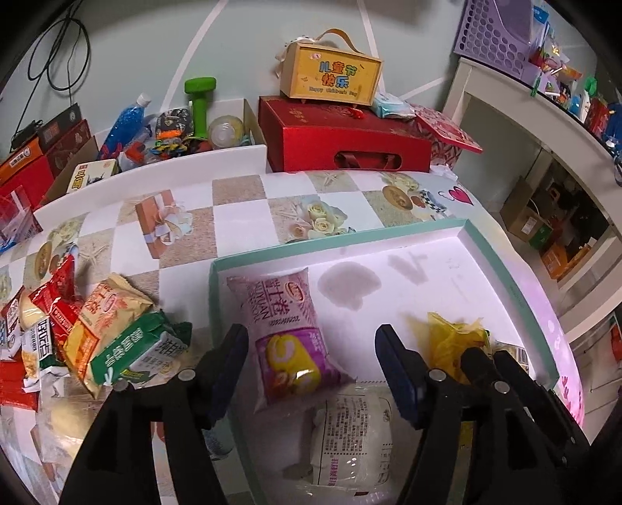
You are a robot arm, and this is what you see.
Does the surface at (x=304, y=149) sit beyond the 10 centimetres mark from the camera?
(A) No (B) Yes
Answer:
(B) Yes
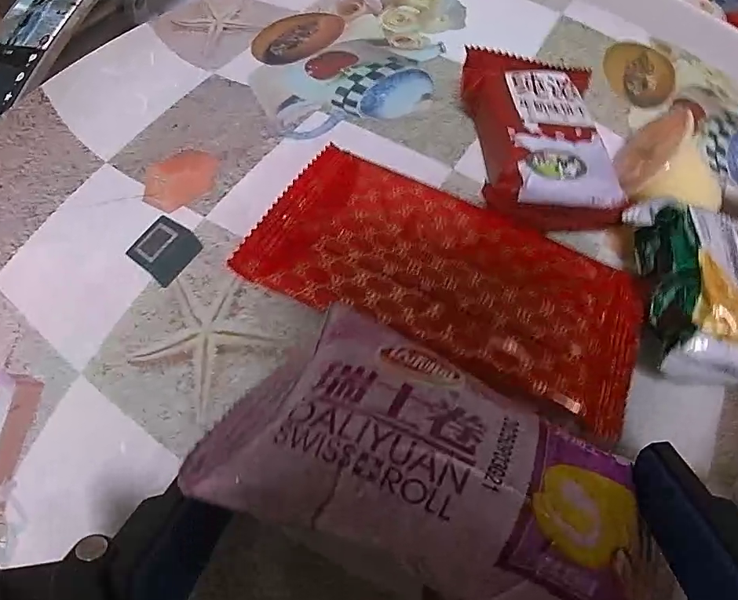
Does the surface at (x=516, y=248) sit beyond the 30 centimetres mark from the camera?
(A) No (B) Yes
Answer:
(A) No
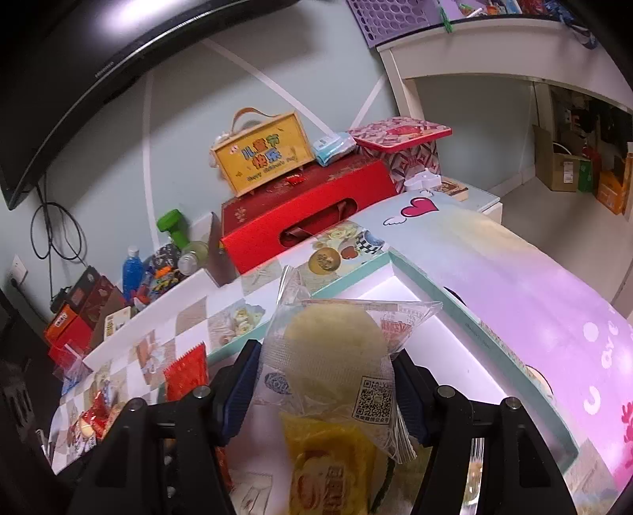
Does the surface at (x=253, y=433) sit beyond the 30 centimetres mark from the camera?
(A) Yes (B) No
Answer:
(B) No
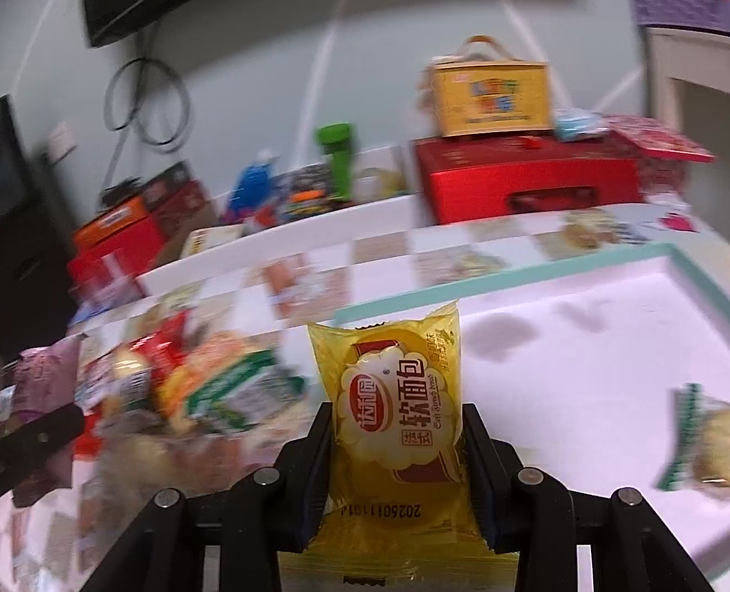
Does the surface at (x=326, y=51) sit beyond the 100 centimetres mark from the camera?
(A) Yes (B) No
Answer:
(B) No
